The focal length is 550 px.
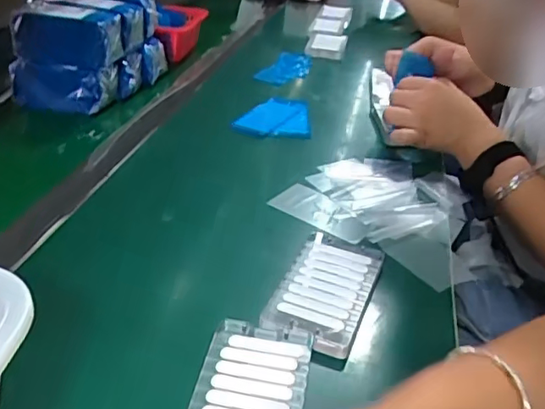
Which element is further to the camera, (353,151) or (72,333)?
(353,151)

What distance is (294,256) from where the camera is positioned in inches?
18.52

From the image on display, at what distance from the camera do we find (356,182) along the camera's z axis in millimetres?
587

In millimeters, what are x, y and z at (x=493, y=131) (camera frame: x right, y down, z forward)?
(253, -83, 632)

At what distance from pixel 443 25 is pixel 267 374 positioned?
1.04 meters

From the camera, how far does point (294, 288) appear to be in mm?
430

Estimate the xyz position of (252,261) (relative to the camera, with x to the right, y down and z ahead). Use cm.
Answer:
(-1.7, 4.7, 46.4)

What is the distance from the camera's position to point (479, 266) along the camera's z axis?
0.72 metres

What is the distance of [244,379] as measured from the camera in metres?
0.35

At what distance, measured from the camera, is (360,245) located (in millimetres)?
495

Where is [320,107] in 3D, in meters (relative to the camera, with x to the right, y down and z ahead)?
(0.067, -0.135, 0.772)

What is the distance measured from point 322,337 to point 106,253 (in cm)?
20.6

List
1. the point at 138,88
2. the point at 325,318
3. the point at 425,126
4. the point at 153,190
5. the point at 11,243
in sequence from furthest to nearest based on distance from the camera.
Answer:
the point at 138,88 → the point at 425,126 → the point at 153,190 → the point at 11,243 → the point at 325,318

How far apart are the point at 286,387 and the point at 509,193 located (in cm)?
35.3

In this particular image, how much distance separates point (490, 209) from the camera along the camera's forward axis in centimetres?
60.9

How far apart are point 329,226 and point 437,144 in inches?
7.53

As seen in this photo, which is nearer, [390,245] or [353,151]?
[390,245]

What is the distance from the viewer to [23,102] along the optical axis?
2.374 feet

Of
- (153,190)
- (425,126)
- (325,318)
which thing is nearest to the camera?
(325,318)

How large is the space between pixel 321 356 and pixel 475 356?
125 millimetres

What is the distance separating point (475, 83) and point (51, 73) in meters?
0.56

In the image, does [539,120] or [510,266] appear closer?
[539,120]

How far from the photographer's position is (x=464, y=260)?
0.73 meters
